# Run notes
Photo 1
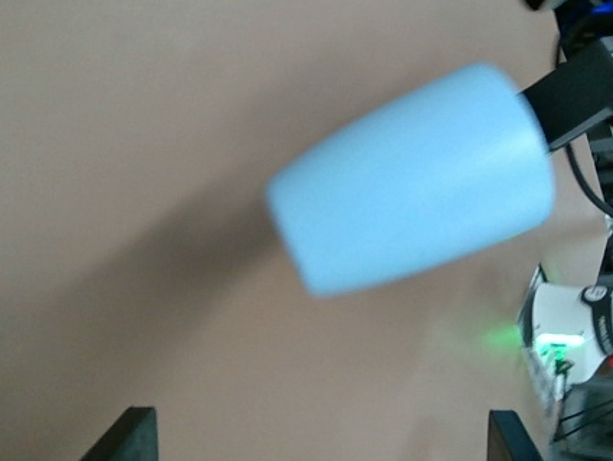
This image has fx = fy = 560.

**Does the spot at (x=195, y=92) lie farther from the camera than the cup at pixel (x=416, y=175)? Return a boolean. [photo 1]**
true

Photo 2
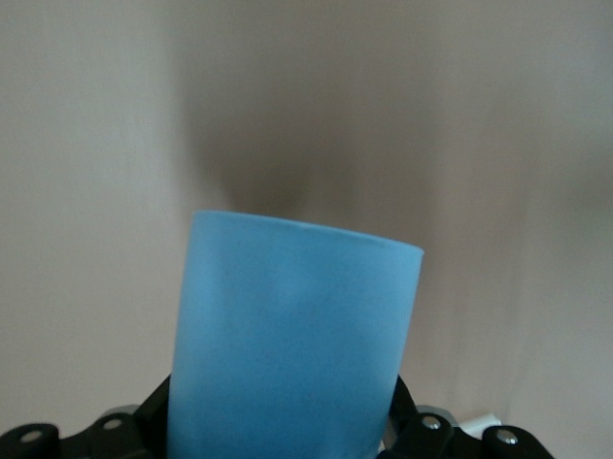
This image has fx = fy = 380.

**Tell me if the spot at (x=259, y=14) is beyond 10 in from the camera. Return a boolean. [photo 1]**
true

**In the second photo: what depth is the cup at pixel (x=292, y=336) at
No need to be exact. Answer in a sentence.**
From where the picture was taken, the cup at pixel (x=292, y=336) is about 4 in away.

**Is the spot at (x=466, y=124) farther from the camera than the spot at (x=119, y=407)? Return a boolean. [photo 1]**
false

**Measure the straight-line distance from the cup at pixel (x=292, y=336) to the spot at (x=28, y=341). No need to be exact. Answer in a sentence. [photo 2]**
The estimated distance from the spot at (x=28, y=341) to the cup at pixel (x=292, y=336) is 12 in.

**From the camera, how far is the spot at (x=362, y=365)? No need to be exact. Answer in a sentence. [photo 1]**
The camera is separated from the spot at (x=362, y=365) by 25 in.

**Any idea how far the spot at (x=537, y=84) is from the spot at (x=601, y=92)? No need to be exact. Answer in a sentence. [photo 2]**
The distance of the spot at (x=537, y=84) from the spot at (x=601, y=92) is about 3 in.

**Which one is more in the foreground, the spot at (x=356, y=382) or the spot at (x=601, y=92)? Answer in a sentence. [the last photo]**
Of the spot at (x=356, y=382) and the spot at (x=601, y=92), the one in front from the camera's view is the spot at (x=356, y=382).

